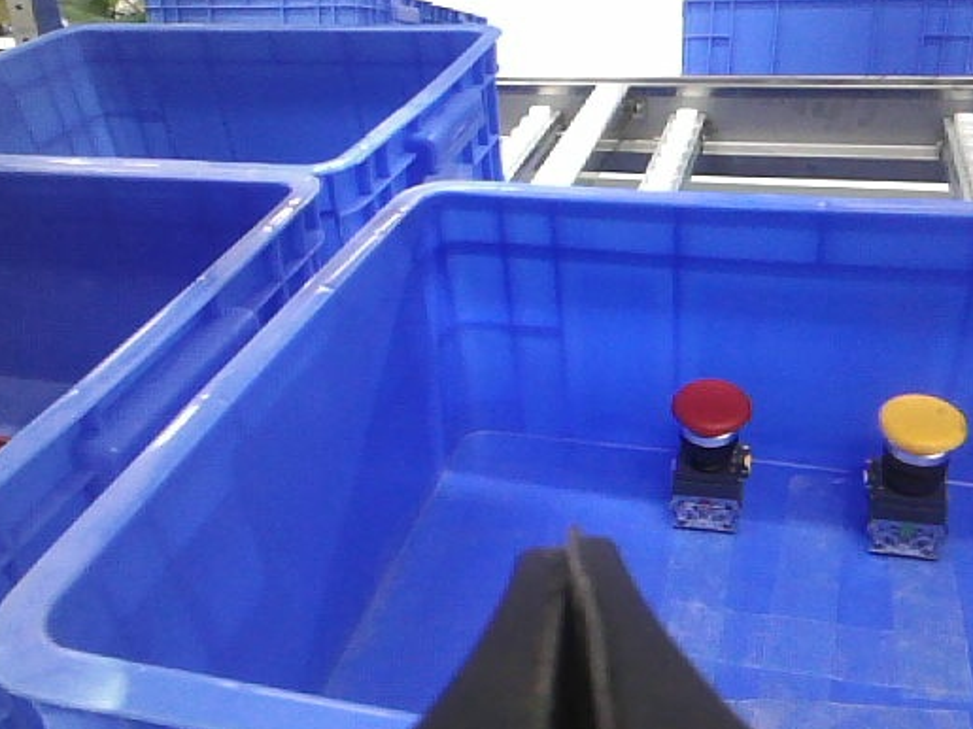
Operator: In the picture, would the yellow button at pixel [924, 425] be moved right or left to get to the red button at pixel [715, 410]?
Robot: left
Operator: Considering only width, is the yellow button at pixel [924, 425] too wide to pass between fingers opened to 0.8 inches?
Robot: Yes
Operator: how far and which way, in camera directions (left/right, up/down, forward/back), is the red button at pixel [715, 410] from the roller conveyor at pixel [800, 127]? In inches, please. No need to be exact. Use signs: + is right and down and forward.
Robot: [-6, 10, -18]
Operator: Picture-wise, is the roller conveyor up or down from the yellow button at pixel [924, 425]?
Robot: up
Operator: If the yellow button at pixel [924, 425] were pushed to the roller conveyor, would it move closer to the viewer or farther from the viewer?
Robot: farther
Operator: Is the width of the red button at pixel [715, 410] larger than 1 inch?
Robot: Yes
